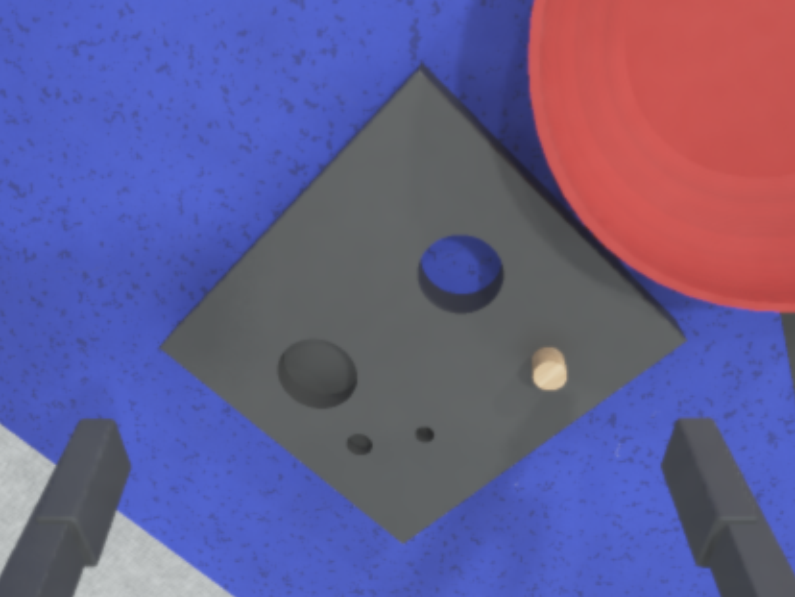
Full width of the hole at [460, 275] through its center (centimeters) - 2 centimetres
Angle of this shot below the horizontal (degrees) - 64 degrees
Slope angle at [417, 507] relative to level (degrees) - 0 degrees
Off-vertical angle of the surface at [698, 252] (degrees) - 36 degrees
